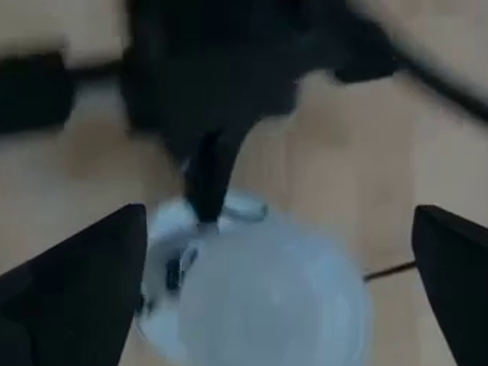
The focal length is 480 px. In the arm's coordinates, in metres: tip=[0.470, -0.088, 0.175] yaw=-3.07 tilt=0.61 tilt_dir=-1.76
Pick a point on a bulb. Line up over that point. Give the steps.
Bulb: at (264, 309)
Going straight down, the gripper lands at: (247, 226)
Gap right in the picture ≈ 0.003 m
Gap up in the picture ≈ -0.023 m
Picture right, in the arm's axes = (cos(yaw), sin(yaw)) = (cos(-3.07), sin(-3.07)) = (-0.997, -0.072)
Picture up, in the arm's axes = (-sin(yaw), cos(yaw)) = (0.072, -0.997)
Move = gap right × picture right + gap up × picture up = 0.003 × (-0.997, -0.072) + (-0.023) × (0.072, -0.997) = (-0.005, 0.023) m
Goal = tip + move = (0.470, -0.088) + (-0.005, 0.023) = (0.465, -0.065) m
Length of the move = √((-0.005)² + 0.023²) = 0.024 m
Lined up already (within 0.02 m)? 0.024 ≥ 0.02, so no
